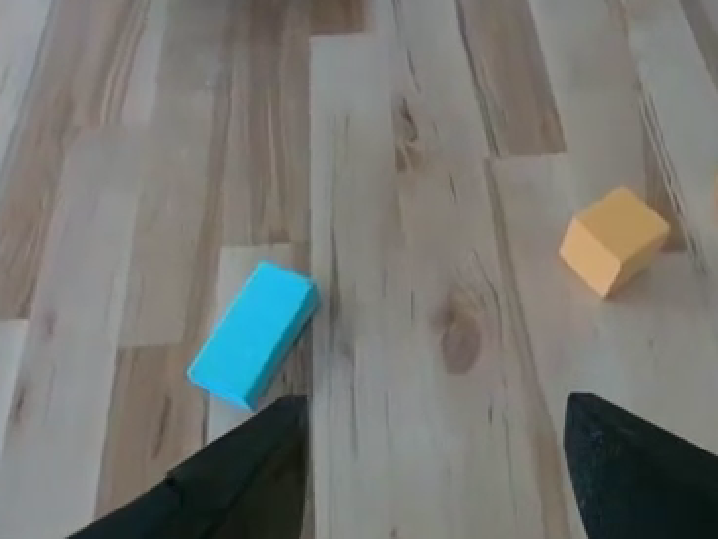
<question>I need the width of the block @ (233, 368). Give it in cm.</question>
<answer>The physical width of the block @ (233, 368) comes out to 3.1 centimeters.</answer>
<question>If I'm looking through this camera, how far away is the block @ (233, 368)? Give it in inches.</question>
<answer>Along the camera's viewing axis, the block @ (233, 368) is 10.3 inches out.</answer>
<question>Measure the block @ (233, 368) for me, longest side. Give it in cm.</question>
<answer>The estimated length of the block @ (233, 368) is 6.2 centimeters.</answer>
